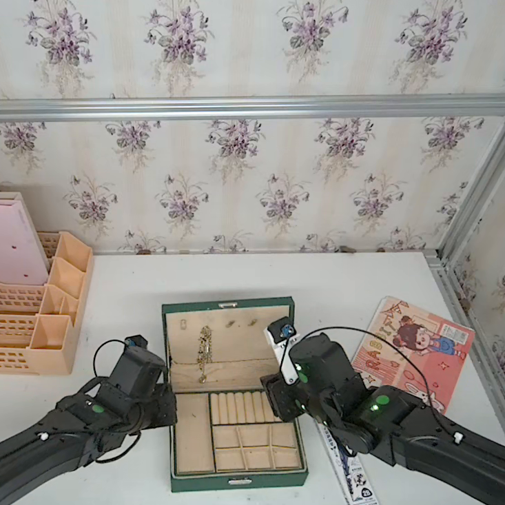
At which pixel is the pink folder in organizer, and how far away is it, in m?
(3, 244), 0.970 m
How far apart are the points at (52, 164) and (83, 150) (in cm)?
8.4
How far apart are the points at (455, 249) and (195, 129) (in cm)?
71.2
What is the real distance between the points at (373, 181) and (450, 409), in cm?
51.3
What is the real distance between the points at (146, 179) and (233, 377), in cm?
49.0
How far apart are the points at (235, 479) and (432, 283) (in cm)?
69.7
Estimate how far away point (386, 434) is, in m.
0.558
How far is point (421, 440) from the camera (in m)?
0.540
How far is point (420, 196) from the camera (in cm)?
116.7
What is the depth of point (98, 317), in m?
1.113
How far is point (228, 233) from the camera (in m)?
1.236
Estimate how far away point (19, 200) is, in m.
0.894
